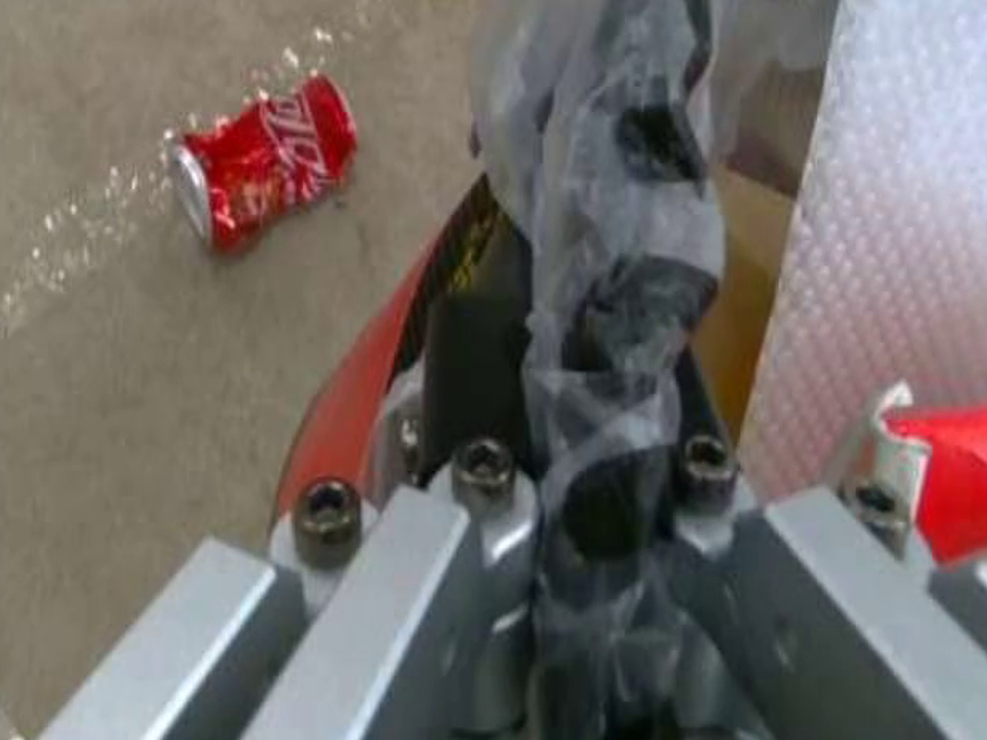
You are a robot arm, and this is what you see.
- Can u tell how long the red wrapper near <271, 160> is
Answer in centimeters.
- Looks like 12.4 cm.
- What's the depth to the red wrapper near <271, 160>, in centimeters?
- That's 55.1 cm.
